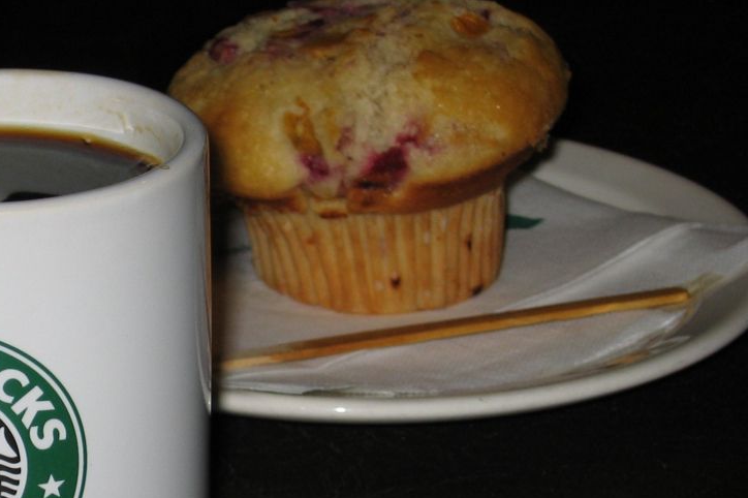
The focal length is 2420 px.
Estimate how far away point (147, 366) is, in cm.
41.0
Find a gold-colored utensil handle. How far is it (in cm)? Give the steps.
Position in the image: (454, 329)
Edge pixels: (222, 362), (689, 291)
Apparent size = √((689 − 222)² + (362 − 291)²) = 472 px
True size ≈ 11.4 cm
Depth = focal length × true size ÷ apparent size = 2420 × 11.4 ÷ 472 = 58.4 cm
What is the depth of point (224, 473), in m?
0.523
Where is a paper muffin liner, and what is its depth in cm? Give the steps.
Position in the image: (380, 255)
Edge pixels: (253, 258), (501, 252)
Apparent size = √((501 − 253)² + (258 − 252)²) = 248 px
True size ≈ 6.6 cm
Depth = focal length × true size ÷ apparent size = 2420 × 6.6 ÷ 248 = 64.4 cm
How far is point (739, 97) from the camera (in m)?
0.836
